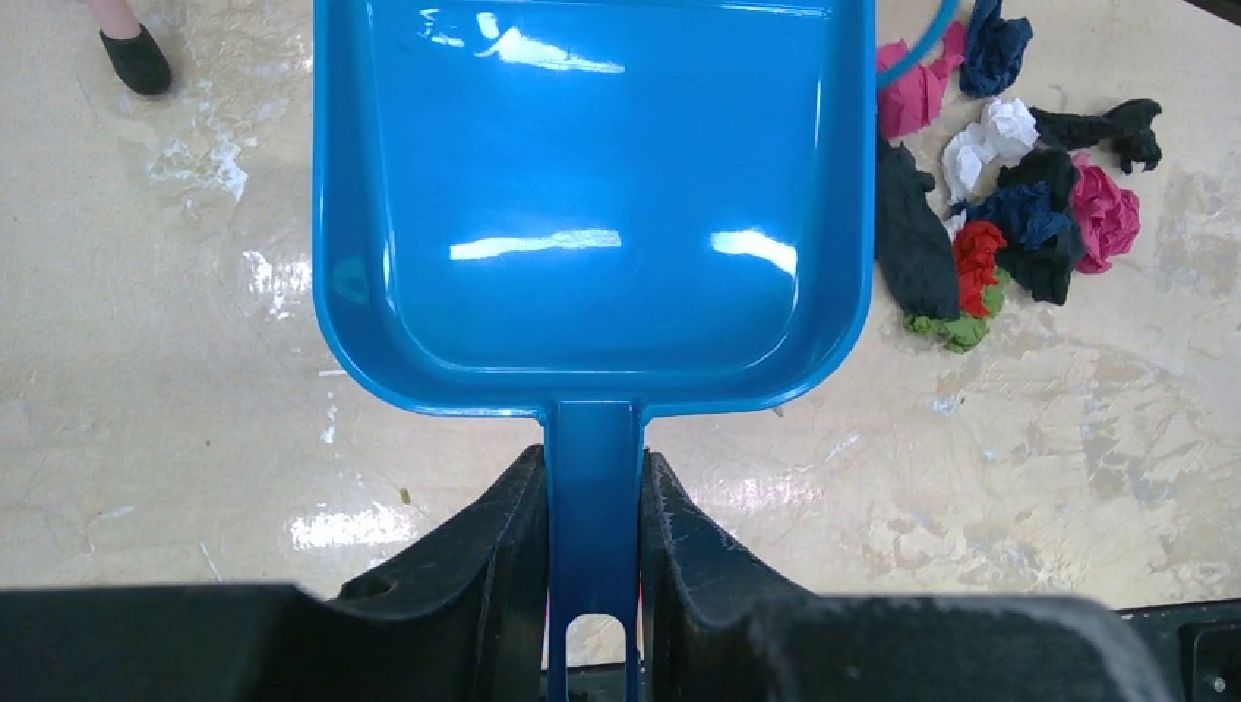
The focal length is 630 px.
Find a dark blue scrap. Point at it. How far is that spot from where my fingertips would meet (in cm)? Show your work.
Where the fingertips would meet: at (596, 460), depth ≈ 14.8 cm
Dark blue scrap: at (997, 40), depth ≈ 36.0 cm
Ahead = object depth - fingertip depth = 36.0 - 14.8 = 21.2 cm
Right of the fingertips ≈ 22.0 cm
Down from the fingertips ≈ -20.7 cm
Distance = √(ahead² + right² + down²) = √(21.2² + 22.0² + (-20.7)²) = 36.9 cm
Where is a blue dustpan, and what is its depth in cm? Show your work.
Location: (596, 160)
Opposite edges: (332, 350), (848, 350)
Apparent span = 848 - 332 = 516 px
Actual span ≈ 10.7 cm
Distance from the camera = focal length · actual span / apparent span = 630 · 10.7 / 516 = 13.1 cm
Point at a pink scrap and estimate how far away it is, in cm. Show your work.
Location: (1105, 204)
Opposite edges: (1106, 173), (1106, 269)
Apparent span = 269 - 173 = 96 px
Actual span ≈ 5.7 cm
Distance from the camera = focal length · actual span / apparent span = 630 · 5.7 / 96 = 37.4 cm
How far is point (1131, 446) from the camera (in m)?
0.416
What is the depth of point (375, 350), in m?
0.136
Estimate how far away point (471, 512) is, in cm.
10.1
